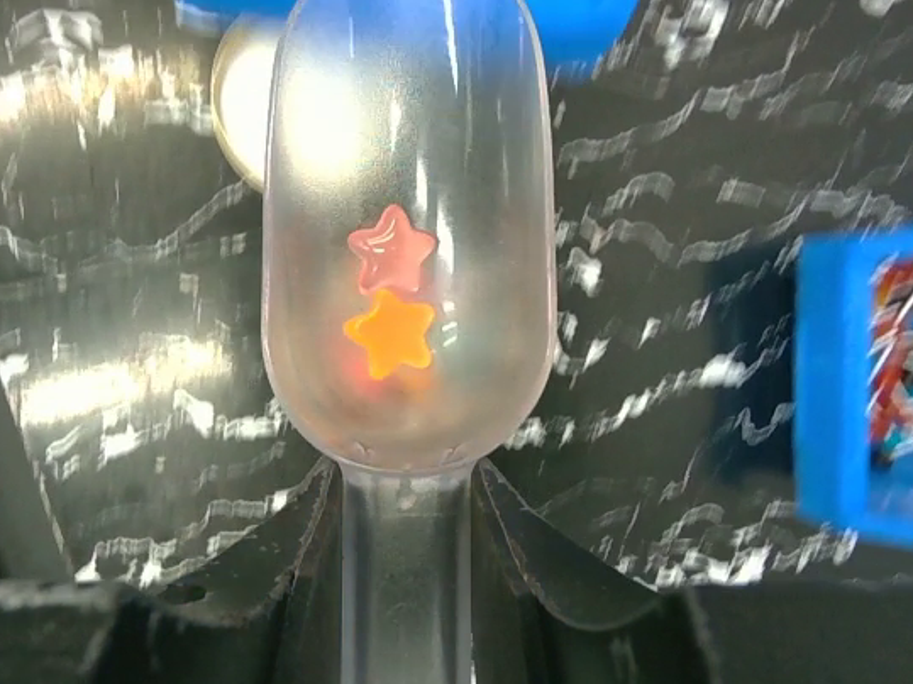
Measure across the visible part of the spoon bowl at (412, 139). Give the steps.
True size ≈ 5.5 cm
Edge pixels: (265, 221), (553, 221)
Size in pixels = 553 − 265 = 288 px
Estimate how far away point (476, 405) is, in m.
0.122
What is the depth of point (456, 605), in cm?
12.7
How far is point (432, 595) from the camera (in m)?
0.124
